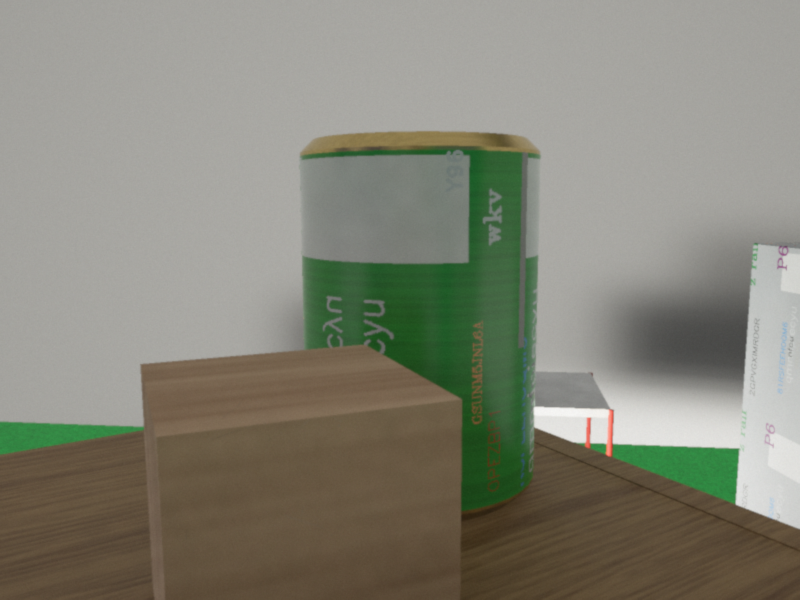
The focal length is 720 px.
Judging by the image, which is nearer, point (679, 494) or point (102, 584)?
point (102, 584)

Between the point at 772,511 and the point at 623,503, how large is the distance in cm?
40.6

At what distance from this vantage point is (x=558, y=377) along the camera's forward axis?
1.303 meters

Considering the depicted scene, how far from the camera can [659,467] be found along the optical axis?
13.754 feet

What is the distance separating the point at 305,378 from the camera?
0.497ft

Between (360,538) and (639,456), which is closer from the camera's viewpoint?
(360,538)

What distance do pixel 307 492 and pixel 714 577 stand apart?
112 mm

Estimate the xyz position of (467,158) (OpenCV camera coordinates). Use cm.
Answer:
(1.8, -3.7, 18.8)

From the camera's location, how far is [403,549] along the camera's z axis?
13.5 centimetres

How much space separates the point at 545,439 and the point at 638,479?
0.149 feet

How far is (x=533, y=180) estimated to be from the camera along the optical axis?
20.6 cm

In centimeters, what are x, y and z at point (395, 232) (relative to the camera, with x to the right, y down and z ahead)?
(-0.1, -1.8, 19.0)

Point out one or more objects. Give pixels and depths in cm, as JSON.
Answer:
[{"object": "block", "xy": [301, 478], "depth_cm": 12.5}]

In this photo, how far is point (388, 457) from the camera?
0.131 m

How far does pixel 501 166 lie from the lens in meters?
0.193

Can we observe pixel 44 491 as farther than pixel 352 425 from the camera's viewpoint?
Yes

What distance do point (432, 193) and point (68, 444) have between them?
17.9 cm

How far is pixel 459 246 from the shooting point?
191 millimetres
